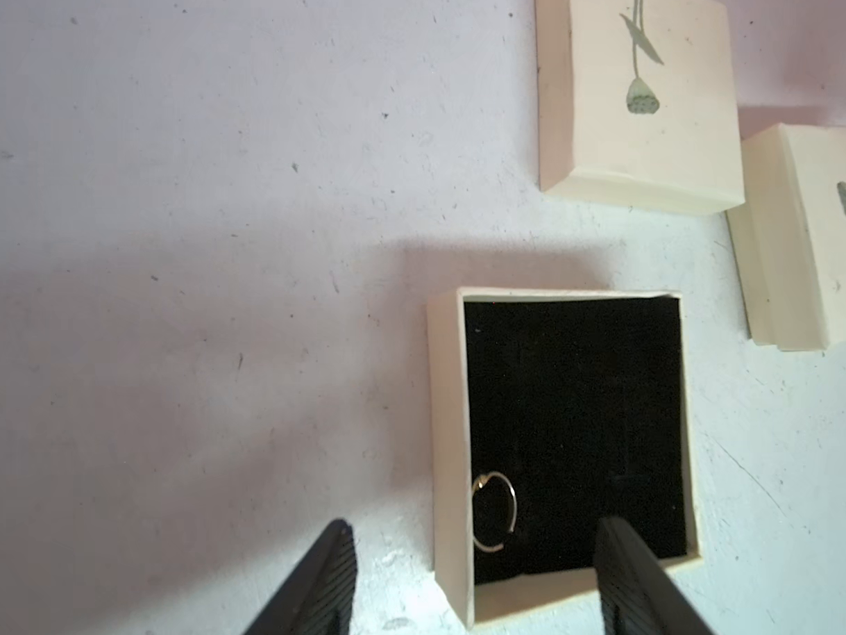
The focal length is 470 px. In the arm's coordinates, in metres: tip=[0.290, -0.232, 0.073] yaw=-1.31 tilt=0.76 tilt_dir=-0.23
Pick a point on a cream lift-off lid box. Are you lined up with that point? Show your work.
Cream lift-off lid box: at (449, 415)
Going straight down, the gripper lands at: (399, 486)
Offset right in the picture ≈ 0.010 m
Offset up in the picture ≈ 0.021 m
Picture right, in the arm's axes = (cos(yaw), sin(yaw)) = (cos(-1.31), sin(-1.31)) = (0.258, -0.966)
Picture up, in the arm's axes = (-sin(yaw), cos(yaw)) = (0.966, 0.258)
Move = offset right × picture right + offset up × picture up = 0.010 × (0.258, -0.966) + 0.021 × (0.966, 0.258) = (0.023, -0.004) m
New position = tip + move = (0.290, -0.232) + (0.023, -0.004) = (0.313, -0.236) m
Distance to move = √(0.023² + (-0.004)²) = 0.023 m
Lined up (within 0.02 m)? 0.023 ≥ 0.02, so no
